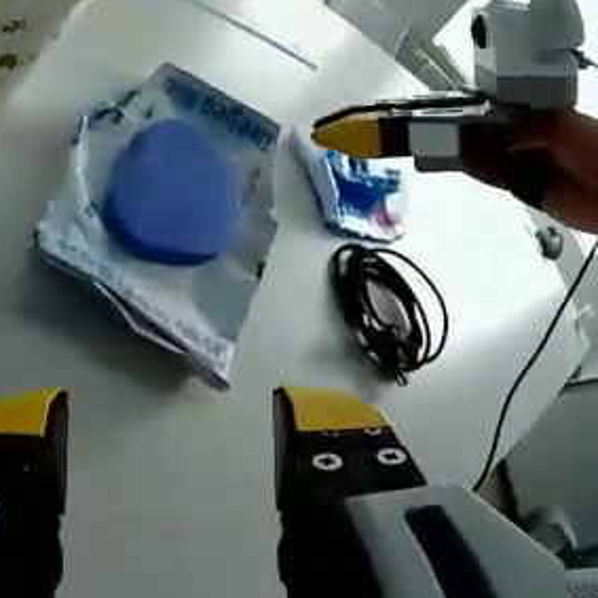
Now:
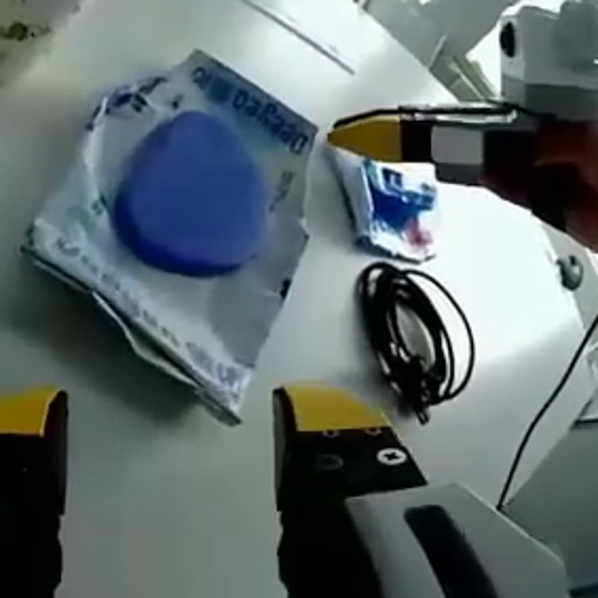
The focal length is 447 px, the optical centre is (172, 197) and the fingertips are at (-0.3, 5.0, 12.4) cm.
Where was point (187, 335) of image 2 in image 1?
[176, 315]
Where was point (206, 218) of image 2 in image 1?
[184, 214]
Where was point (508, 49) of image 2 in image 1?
[479, 41]
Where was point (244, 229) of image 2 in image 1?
[219, 221]
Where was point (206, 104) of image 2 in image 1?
[176, 112]
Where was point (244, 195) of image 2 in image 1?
[216, 191]
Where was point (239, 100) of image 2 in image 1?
[207, 106]
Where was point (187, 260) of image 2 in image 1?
[171, 252]
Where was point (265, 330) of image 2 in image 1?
[245, 309]
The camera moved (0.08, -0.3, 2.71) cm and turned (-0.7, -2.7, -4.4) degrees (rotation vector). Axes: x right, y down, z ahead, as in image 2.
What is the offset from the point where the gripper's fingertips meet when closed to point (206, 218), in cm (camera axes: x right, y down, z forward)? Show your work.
Same point in image 1: (184, 214)
Lens distortion: small
Corrected for the turn = (184, 214) rotated by (0.7, 2.7, 4.4) degrees = (204, 210)
Disparity in y = 210 − 218 = -8 px, too small to triangulate
Depth ≈ 20.8 cm
Right of the camera = (x − centre x) × depth / focal length = (206 − 172) × 20.8 / 447 = 1.6 cm
Down from the camera = (y − centre y) × depth / focal length = (218 − 197) × 20.8 / 447 = 1.0 cm
From the fingertips = (right, down, depth) − fingertips = (1.6, 1.0, 20.8) − (-0.3, 5.0, 12.4) = (1.9, -4.0, 8.4) cm
If I closed now, would that point be between the fingertips? no
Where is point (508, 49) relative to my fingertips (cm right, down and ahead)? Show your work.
Same point in image 1: (479, 41)
Lens distortion: too large to triangulate
Depth ≈ 20.2 cm
Right of the camera ≈ 20.3 cm
Down from the camera ≈ -8.9 cm
From the fingertips = (right, down, depth) − fingertips = (20.3, -8.9, 20.2) − (-0.3, 5.0, 12.4) = (20.6, -13.9, 7.8) cm
If I closed now, would that point be between the fingertips? no
